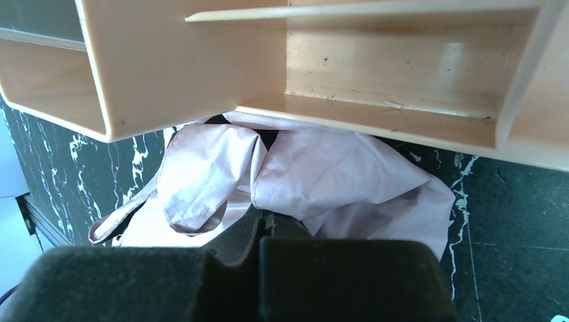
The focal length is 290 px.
- Given the point at (448, 115) and the point at (326, 155), return the one farther from the camera. Reply in plain English.
- That would be the point at (326, 155).
- Identify whichever of the point at (534, 254) and the point at (313, 302) lies farther from the camera. Reply in plain English.
- I think the point at (534, 254).
- How far is the point at (443, 249) from me, looking through this camera in mm? Reply in plain English.
- Depth: 122mm.
- How far away does the point at (158, 105) sit from the point where this was shot in mm? Reply in plain English.
- 79mm or so.
- distance from the point at (326, 155) to the point at (29, 164) in mm? Reply in plain English.
- Straight line: 557mm.
- Is the point at (29, 164) more distant from the camera than 800mm? Reply YES or NO.
- NO
